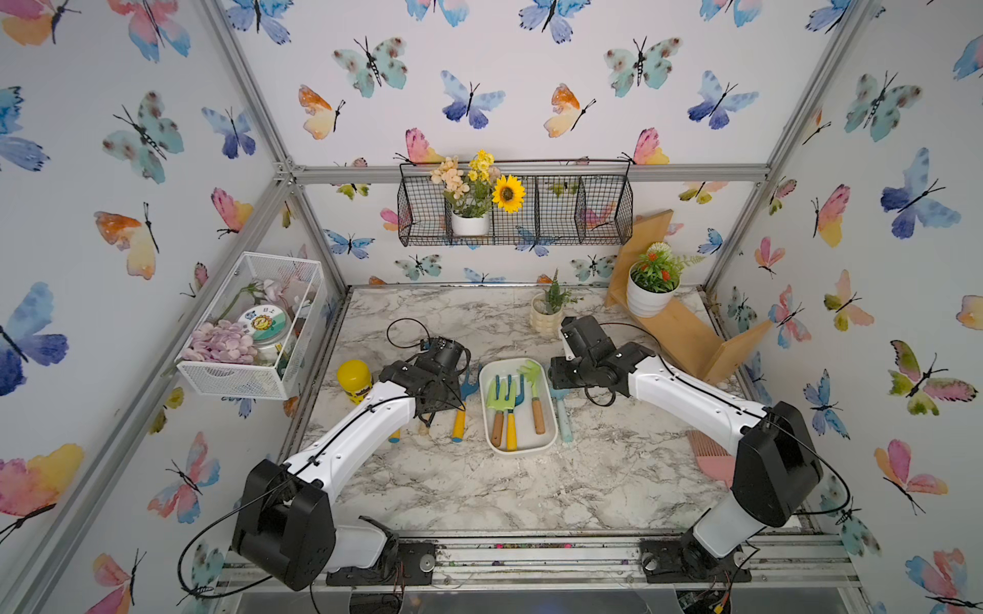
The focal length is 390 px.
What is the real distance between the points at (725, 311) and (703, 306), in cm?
7.3
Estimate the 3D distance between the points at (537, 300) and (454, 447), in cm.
45.9
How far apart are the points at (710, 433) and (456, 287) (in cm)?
91.8
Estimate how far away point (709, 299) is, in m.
1.245
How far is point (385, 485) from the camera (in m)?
0.852
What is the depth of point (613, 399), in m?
0.708
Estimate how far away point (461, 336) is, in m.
1.112
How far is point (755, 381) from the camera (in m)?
1.053
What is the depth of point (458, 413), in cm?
94.4
